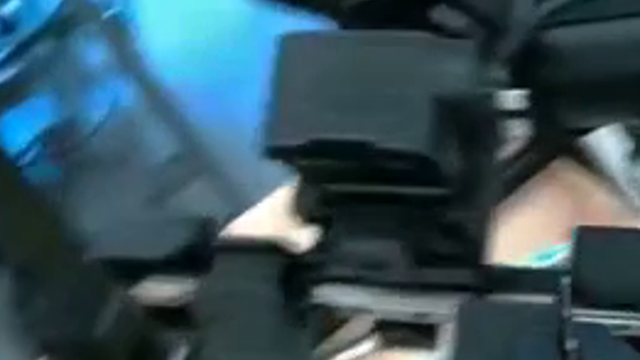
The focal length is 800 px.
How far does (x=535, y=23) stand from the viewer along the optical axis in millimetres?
261

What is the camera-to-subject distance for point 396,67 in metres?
0.207

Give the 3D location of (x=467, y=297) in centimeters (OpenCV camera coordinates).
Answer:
(4.5, 3.6, 23.6)

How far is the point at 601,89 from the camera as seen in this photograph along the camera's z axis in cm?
26.2

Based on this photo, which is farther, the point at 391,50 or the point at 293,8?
the point at 293,8

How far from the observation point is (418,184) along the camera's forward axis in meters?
0.224

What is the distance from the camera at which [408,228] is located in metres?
0.238

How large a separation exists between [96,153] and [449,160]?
238.9 centimetres

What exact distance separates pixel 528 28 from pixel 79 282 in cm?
33.7

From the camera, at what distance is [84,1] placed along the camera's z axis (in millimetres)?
1842

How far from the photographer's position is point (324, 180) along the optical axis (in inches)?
9.20

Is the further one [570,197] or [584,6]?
[570,197]

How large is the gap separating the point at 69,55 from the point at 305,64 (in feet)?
8.401

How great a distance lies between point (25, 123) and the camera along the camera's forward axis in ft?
8.431

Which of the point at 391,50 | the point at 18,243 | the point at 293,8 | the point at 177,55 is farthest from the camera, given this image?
the point at 177,55

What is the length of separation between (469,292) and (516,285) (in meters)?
0.015

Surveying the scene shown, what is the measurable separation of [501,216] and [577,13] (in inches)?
15.72

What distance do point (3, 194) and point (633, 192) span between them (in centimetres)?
42.3

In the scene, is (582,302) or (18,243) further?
(18,243)

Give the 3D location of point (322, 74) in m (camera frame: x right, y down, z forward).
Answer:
(0.002, -0.027, 0.213)

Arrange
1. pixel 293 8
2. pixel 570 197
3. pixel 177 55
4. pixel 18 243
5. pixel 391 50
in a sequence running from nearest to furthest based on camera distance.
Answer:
pixel 391 50 < pixel 293 8 < pixel 18 243 < pixel 570 197 < pixel 177 55

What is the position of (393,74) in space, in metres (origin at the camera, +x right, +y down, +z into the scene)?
(0.020, -0.027, 0.207)

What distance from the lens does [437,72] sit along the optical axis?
0.204 m
